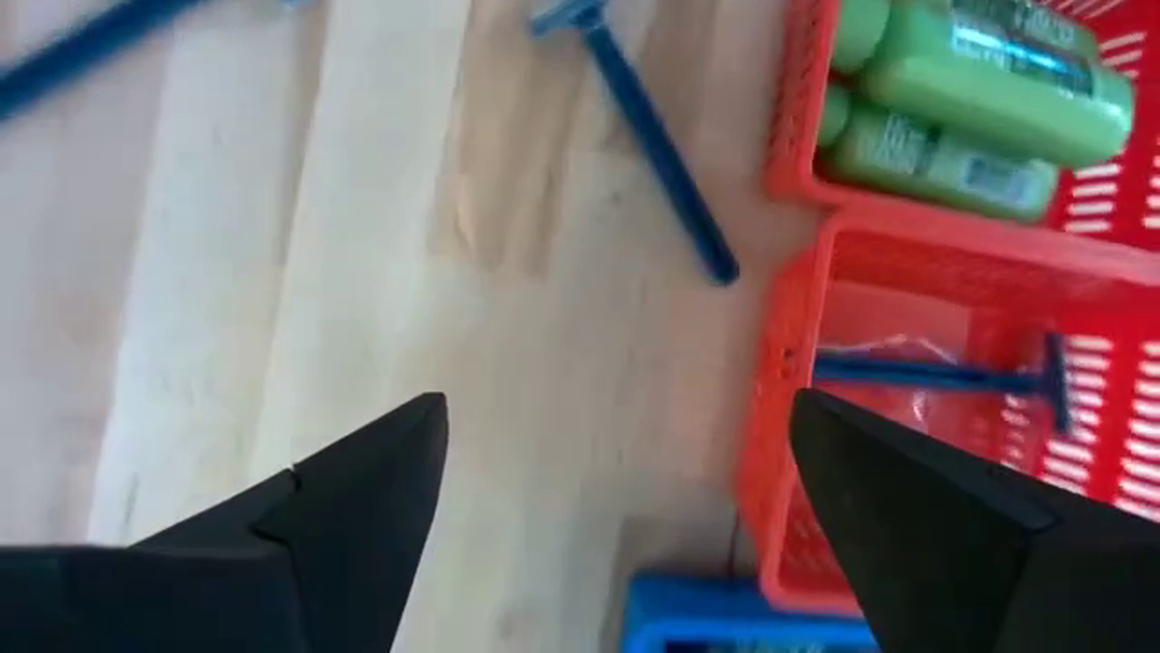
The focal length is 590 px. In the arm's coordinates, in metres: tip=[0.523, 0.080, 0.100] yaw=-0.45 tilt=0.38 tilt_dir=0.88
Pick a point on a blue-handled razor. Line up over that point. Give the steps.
Blue-handled razor: pixel (943, 378)
Where the gripper would land: (579, 377)
Offset right in the image ~ 0.141 m
Offset up in the image ~ -0.001 m
Image right, in the arm's axes = (cos(yaw), sin(yaw)) = (cos(-0.45), sin(-0.45)) = (0.900, -0.435)
Image up, in the arm's axes = (-sin(yaw), cos(yaw)) = (0.435, 0.900)
Move = offset right * image right + offset up * image up = 0.141 * (0.900, -0.435) + (-0.001) * (0.435, 0.900) = (0.126, -0.062) m
Goal = tip + move = (0.523, 0.080) + (0.126, -0.062) = (0.649, 0.018) m
Distance to move = sqrt(0.126**2 + (-0.062)**2) = 0.140 m
Lined up already (within 0.02 m)? 0.140 >= 0.02, so no
